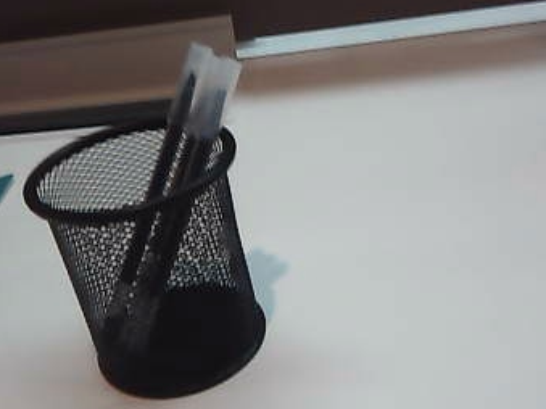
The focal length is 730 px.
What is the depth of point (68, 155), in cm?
33.7
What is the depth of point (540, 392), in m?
0.296
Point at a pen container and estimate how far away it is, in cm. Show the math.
Pixel: (173, 311)
Opposite edges: (122, 127), (167, 396)
Size in the image = sqrt((167 - 122)^2 + (396 - 127)^2) = 273 px
Actual size: about 12.7 cm
Distance = focal length * actual size / size in the image = 730 * 12.7 / 273 = 34.0 cm
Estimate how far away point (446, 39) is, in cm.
66.8
